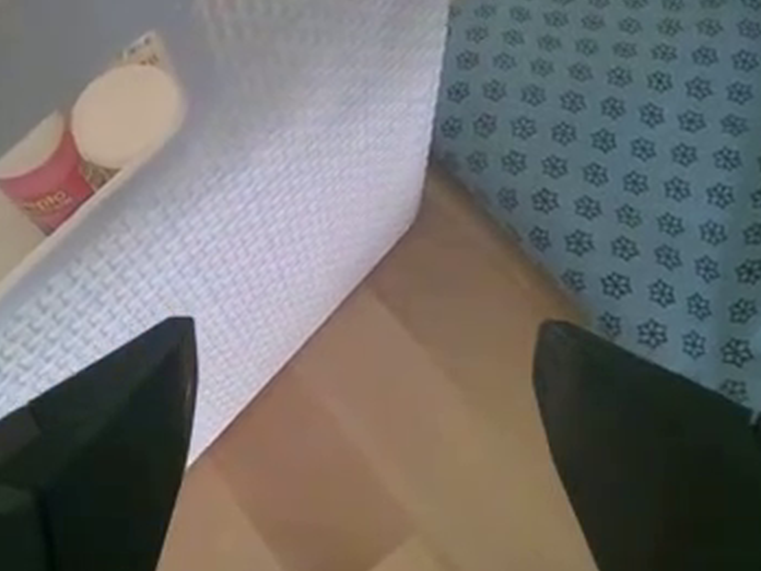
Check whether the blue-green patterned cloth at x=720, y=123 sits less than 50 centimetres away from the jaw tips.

Yes

